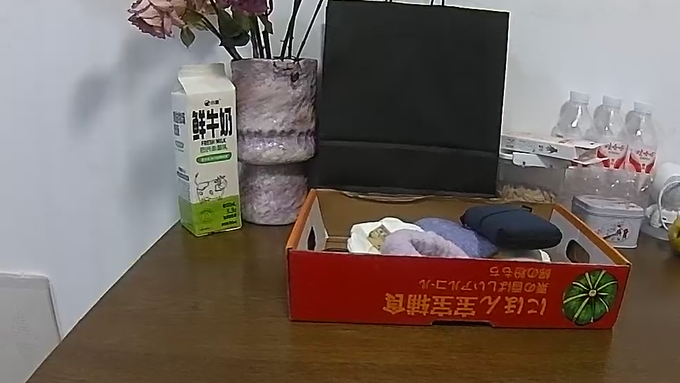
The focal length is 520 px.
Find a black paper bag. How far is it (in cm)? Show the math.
Location: (413, 98)
Opposite edges: (317, 93), (502, 106)
Apparent size = √((502 − 317)² + (106 − 93)²) = 185 px
Physical size ≈ 25.8 cm
Distance = focal length × physical size / apparent size = 520 × 25.8 / 185 = 72.5 cm
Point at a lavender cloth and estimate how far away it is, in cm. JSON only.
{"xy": [431, 244], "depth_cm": 49.2}
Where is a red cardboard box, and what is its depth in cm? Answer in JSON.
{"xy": [444, 295], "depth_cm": 46.5}
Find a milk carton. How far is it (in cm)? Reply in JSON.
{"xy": [207, 150], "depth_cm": 65.5}
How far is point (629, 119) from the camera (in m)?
0.781
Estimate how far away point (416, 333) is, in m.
0.469
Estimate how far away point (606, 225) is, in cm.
72.2
